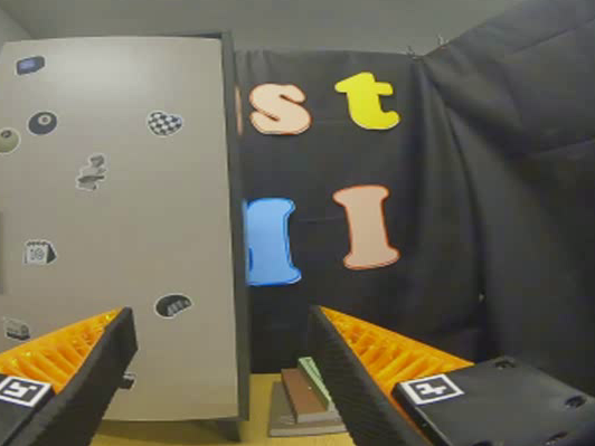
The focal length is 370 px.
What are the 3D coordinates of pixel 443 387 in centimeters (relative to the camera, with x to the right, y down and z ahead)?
(4.3, 5.0, 8.6)

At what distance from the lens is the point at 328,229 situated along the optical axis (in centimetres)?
99.1

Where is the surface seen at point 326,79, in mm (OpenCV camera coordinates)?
(108, -498, 1069)

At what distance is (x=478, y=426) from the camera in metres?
0.067

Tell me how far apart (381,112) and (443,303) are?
64.9 centimetres

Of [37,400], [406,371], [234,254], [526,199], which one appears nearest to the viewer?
[37,400]

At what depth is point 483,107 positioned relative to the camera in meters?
0.870

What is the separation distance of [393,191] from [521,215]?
1.232 ft

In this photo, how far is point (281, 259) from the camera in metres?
0.966

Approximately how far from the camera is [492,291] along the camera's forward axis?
0.870 meters

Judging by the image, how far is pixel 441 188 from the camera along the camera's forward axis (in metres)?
0.988

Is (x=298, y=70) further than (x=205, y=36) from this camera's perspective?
Yes

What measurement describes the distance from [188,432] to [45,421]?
641mm

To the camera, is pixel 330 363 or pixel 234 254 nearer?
pixel 330 363

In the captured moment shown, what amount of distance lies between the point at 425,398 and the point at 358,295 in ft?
3.065

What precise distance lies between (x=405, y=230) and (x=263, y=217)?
1.307 feet

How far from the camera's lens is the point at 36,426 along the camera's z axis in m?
0.056

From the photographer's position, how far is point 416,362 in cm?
10.9

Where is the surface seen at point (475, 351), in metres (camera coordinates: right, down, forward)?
(0.551, 0.418, 0.938)

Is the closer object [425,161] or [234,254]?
[234,254]

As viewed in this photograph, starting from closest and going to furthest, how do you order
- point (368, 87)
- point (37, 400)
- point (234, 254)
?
1. point (37, 400)
2. point (234, 254)
3. point (368, 87)

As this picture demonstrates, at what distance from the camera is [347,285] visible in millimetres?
987

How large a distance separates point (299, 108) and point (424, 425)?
1.052 m
